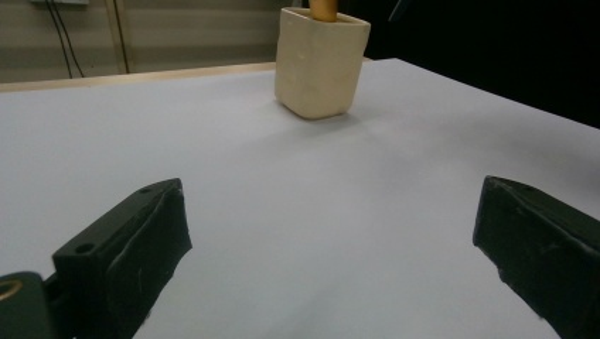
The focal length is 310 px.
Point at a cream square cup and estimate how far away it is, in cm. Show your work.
Pixel: (321, 47)
Opposite edges: (311, 117), (325, 23)
Size in pixels = sqrt((325 - 311)**2 + (117 - 23)**2) = 95 px
Real size ~ 9.9 cm
Distance = focal length * real size / size in pixels = 310 * 9.9 / 95 = 32.3 cm
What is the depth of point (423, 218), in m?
0.243
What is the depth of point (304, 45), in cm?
31.6
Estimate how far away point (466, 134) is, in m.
0.392
